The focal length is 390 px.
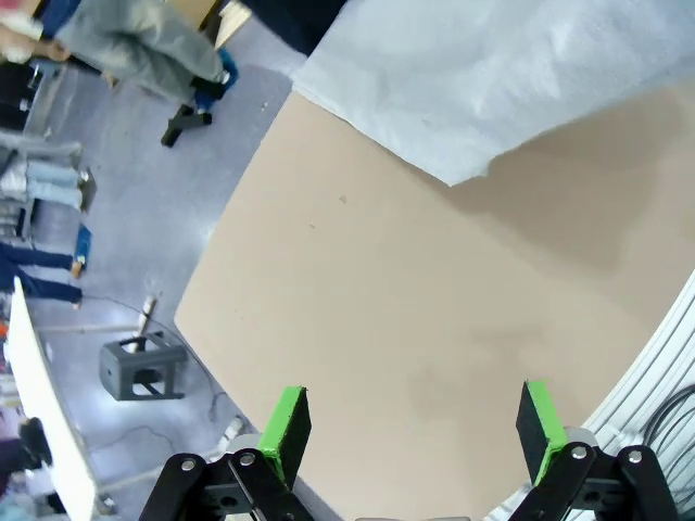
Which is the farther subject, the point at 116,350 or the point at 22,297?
the point at 116,350

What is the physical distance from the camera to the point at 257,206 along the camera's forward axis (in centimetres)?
58.5

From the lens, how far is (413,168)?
0.463 meters

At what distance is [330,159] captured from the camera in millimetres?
522

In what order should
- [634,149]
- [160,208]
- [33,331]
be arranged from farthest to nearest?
1. [160,208]
2. [33,331]
3. [634,149]

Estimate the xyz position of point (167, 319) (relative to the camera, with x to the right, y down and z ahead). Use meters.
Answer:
(-1.032, 0.315, 2.096)

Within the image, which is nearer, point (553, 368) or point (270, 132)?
point (553, 368)

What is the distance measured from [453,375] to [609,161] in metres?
0.301

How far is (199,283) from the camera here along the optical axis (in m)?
0.649

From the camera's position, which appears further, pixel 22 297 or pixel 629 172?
pixel 22 297

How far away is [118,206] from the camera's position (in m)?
2.449

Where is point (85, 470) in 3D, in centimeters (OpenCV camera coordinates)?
(-91.4, 72.0, 101.9)

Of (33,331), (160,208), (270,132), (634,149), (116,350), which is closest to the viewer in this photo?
(634,149)

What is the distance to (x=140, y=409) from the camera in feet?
7.502

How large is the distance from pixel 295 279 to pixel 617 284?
408mm

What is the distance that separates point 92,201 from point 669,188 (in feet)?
11.211

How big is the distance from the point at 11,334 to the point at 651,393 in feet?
8.209

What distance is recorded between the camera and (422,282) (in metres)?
0.453

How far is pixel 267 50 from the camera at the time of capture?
5.942 ft

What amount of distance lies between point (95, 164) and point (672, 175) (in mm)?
3521

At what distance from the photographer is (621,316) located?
338 mm

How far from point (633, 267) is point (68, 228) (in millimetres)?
3882

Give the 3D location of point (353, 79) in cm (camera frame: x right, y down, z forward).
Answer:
(1.0, -26.0, 50.7)
